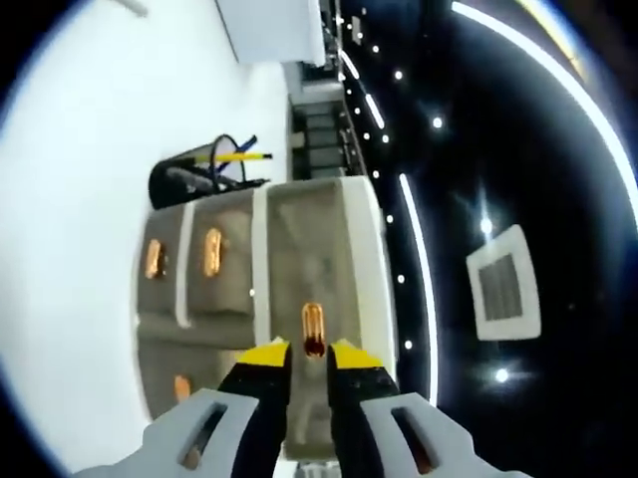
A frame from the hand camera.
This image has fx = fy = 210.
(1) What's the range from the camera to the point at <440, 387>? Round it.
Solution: 2.53 meters
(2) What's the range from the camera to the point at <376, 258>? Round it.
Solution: 0.14 meters
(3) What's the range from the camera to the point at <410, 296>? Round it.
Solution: 4.25 meters
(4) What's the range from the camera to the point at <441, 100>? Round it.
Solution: 2.16 meters
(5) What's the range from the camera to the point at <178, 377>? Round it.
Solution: 0.12 meters
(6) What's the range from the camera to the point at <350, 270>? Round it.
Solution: 0.14 meters
